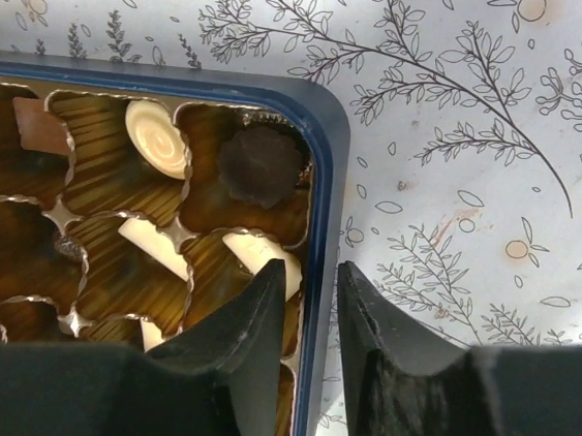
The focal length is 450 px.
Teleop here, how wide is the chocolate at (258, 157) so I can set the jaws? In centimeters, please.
3.1 cm
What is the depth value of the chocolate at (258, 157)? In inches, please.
6.5 in
